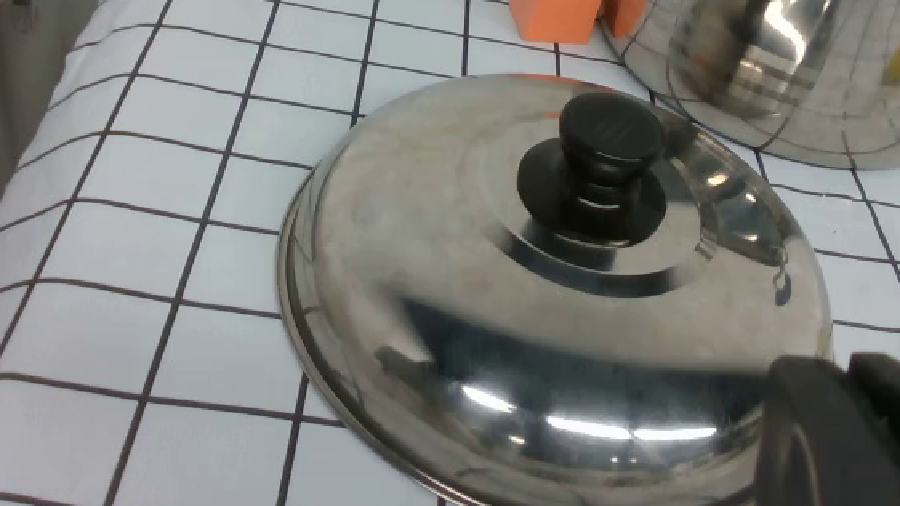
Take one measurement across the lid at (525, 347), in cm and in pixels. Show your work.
True size ≈ 15.2 cm
Endpoints: (449, 498), (648, 105)
Apparent size = sqrt((648 - 449)^2 + (498 - 105)^2) = 441 px
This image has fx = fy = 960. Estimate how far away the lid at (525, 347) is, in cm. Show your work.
Distance from the camera = focal length * true size / apparent size = 960 * 15.2 / 441 = 33.1 cm
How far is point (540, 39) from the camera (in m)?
0.521
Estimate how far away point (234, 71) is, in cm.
45.0
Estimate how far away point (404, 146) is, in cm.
37.2
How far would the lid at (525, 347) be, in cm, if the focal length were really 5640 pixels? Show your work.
Distance from the camera = focal length * true size / apparent size = 5640 * 15.2 / 441 = 194.4 cm
